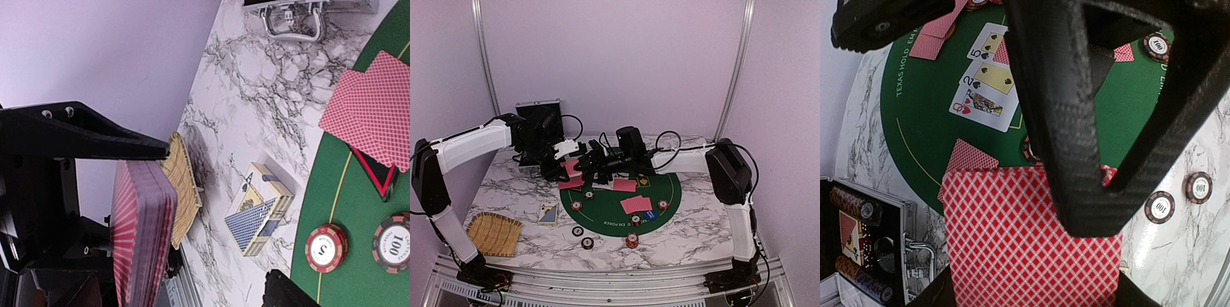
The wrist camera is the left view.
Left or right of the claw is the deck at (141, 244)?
Looks like left.

